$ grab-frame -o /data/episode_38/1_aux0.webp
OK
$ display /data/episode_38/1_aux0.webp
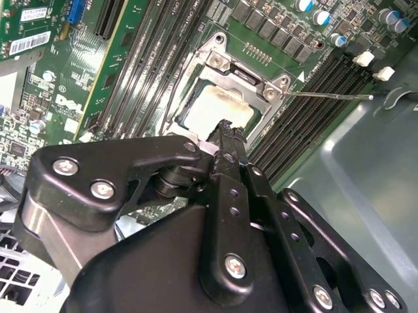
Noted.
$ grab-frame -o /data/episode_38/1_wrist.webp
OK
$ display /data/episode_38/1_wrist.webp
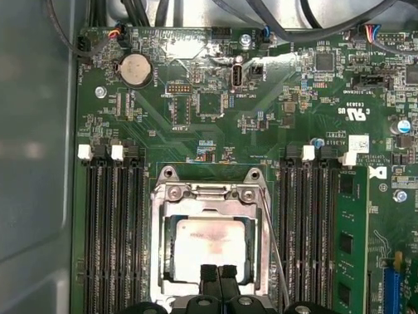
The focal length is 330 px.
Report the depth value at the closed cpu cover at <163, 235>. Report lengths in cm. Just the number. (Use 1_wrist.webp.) 20.9
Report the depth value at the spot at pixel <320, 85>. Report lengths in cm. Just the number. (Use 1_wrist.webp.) 21.4
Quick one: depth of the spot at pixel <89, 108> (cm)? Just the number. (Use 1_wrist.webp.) 21.5
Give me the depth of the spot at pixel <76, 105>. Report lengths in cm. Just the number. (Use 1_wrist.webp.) 21.6
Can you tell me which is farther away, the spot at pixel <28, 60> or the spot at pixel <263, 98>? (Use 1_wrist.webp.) spot at pixel <263, 98>
